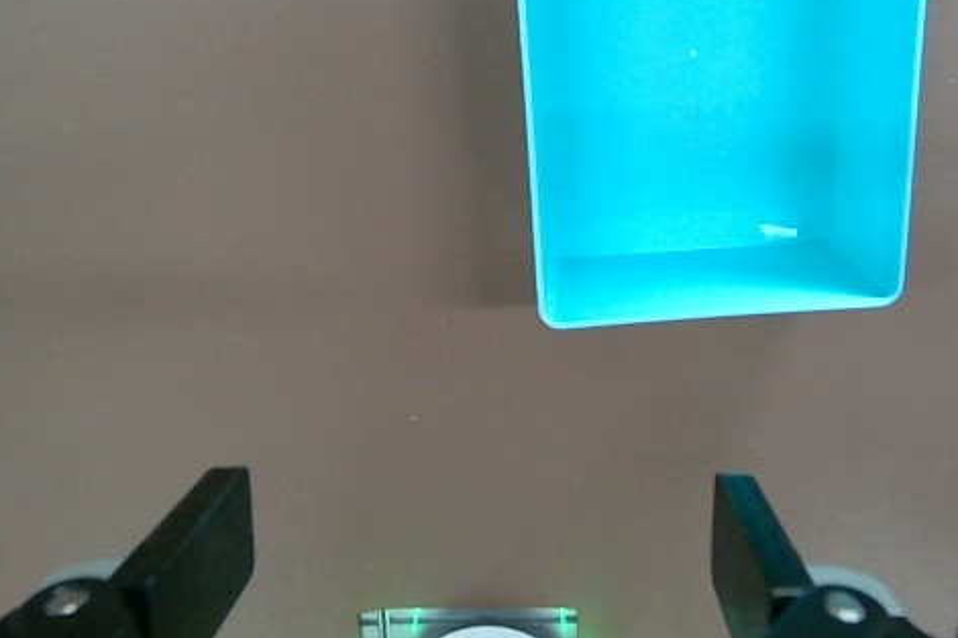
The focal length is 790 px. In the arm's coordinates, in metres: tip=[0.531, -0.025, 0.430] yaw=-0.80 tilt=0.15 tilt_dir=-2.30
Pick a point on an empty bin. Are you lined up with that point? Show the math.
Empty bin: at (883, 56)
Going straight down, the gripper lands at: (512, 128)
Offset right in the image ≈ 0.244 m
Offset up in the image ≈ 0.054 m
Image right, in the arm's axes = (cos(yaw), sin(yaw)) = (cos(-0.80), sin(-0.80)) = (0.697, -0.717)
Image up, in the arm's axes = (-sin(yaw), cos(yaw)) = (0.717, 0.697)
Move = offset right × image right + offset up × image up = 0.244 × (0.697, -0.717) + 0.054 × (0.717, 0.697) = (0.209, -0.137) m
Target = tip + move = (0.531, -0.025) + (0.209, -0.137) = (0.740, -0.162) m
Length of the move = √(0.209² + (-0.137)²) = 0.250 m
Lined up (within 0.02 m)? 0.250 ≥ 0.02, so no
